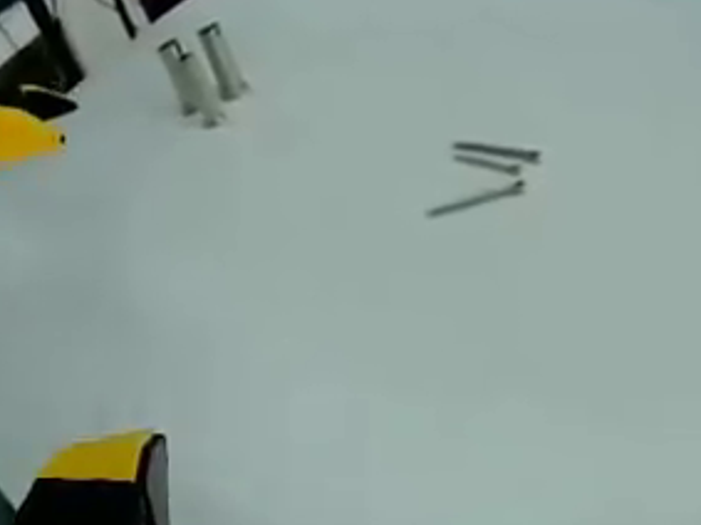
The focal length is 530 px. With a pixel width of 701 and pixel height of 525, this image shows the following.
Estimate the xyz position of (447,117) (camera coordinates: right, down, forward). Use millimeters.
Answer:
(61, -93, 324)

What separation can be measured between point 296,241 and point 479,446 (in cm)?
15.1

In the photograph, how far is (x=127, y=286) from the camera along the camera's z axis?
30.6 cm

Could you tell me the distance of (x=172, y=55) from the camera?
1.284 feet

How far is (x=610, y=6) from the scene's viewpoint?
37.3 centimetres

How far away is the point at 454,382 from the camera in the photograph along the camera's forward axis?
0.207m

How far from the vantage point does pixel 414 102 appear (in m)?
0.345

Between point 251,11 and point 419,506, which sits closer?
point 419,506

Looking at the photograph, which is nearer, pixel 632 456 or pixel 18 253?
pixel 632 456

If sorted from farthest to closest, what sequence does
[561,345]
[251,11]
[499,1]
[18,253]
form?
[251,11], [499,1], [18,253], [561,345]

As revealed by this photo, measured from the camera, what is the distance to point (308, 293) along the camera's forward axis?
0.857 feet

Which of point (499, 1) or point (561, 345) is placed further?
point (499, 1)

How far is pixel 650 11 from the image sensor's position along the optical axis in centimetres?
35.5

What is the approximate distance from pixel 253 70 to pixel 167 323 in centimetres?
27.1

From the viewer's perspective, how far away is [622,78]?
303 mm

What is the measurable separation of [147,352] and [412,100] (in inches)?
9.25

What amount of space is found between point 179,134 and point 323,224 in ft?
0.634

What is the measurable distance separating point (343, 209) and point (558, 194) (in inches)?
4.65

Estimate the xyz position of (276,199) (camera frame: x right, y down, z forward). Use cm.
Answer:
(-4.6, -3.8, 31.7)

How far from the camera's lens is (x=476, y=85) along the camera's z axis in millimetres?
339

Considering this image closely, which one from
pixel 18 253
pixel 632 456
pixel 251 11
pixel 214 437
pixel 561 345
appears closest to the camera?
pixel 632 456

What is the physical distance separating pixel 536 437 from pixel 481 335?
0.052 meters

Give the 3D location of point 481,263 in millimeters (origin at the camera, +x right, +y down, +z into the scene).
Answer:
(61, 1, 241)
